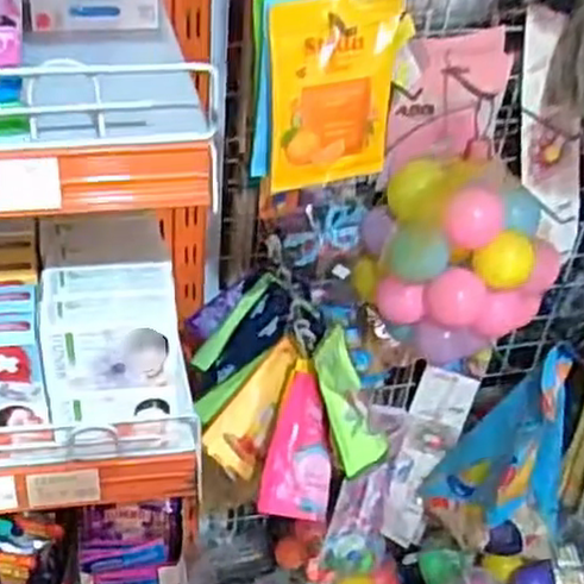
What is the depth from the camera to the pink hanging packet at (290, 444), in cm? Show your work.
Edges: (309, 369), (288, 518)
Actual span parallel to the image plane ~ 14.3 cm
Span in pixels = sqrt((309 - 288)**2 + (518 - 369)**2) = 150 px
Focal length ~ 830 px
Distance from the camera = focal length * actual span / span in pixels = 830 * 14.3 / 150 = 79.1 cm
